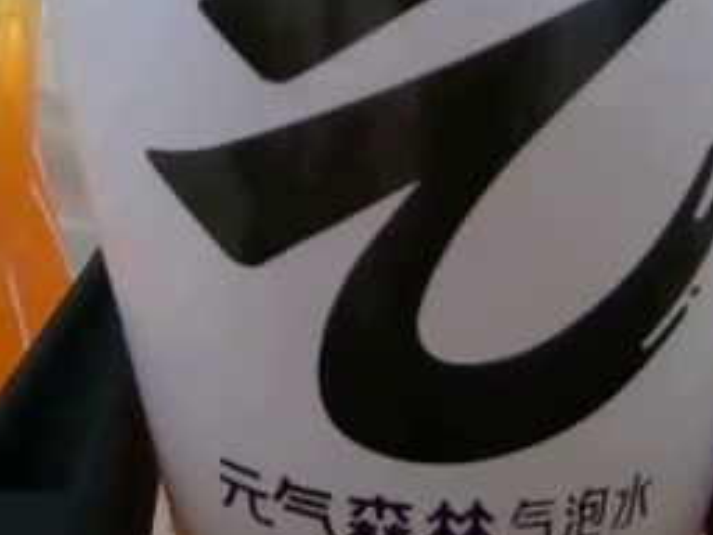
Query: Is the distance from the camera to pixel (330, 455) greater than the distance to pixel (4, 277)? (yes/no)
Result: No.
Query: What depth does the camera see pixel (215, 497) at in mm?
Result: Maybe 79 millimetres.
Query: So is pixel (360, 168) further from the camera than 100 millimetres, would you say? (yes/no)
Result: No.
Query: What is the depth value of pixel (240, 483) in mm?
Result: The depth is 77 millimetres.
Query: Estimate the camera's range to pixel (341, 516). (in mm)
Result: Roughly 75 millimetres.
